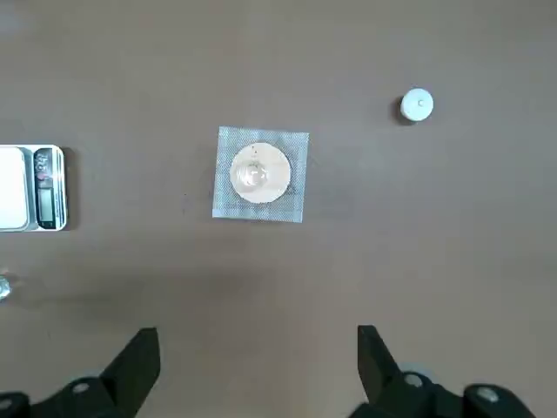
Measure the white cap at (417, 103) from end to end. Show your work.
Actual span ≈ 5.2 cm
Edges: (410, 120), (424, 90)
Span in the image = √((424 − 410)² + (120 − 90)²) = 33 px
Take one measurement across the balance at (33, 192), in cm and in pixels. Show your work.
Actual span ≈ 14.6 cm
Edges: (33, 145), (33, 231)
Span in the image = 231 − 145 = 86 px
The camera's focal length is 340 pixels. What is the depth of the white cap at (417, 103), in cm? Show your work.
Distance from the camera = focal length × actual span ÷ span in the image = 340 × 5.2 ÷ 33 = 53.6 cm
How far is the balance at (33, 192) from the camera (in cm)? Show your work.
Distance from the camera = focal length × actual span ÷ span in the image = 340 × 14.6 ÷ 86 = 57.7 cm
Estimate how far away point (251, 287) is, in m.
0.608
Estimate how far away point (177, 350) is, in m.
0.615
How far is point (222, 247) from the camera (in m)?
0.603
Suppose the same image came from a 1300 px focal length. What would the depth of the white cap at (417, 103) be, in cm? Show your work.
Distance from the camera = focal length × actual span ÷ span in the image = 1300 × 5.2 ÷ 33 = 204.8 cm
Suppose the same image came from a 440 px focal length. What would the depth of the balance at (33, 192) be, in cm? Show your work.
Distance from the camera = focal length × actual span ÷ span in the image = 440 × 14.6 ÷ 86 = 74.7 cm
